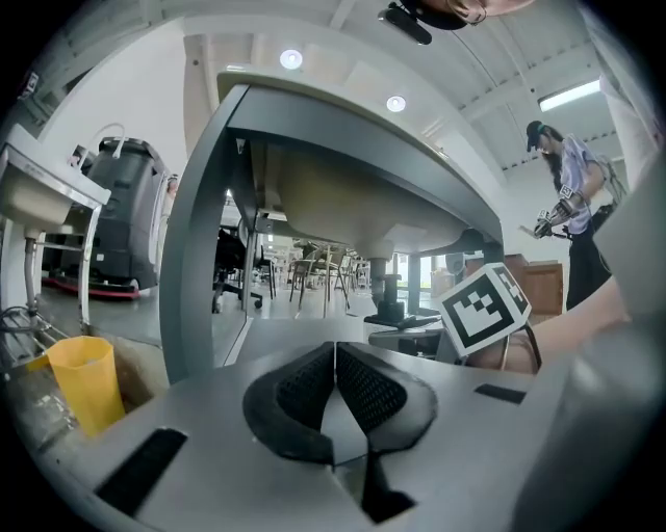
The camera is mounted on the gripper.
distance from camera to the spot at <461, 233> (m) = 0.353
depth reading for the spot at <208, 354> (m) = 0.115
depth at the spot at <392, 136> (m) = 0.163
spatial distance the spot at <392, 147> to the spot at <434, 188> (m) = 0.086
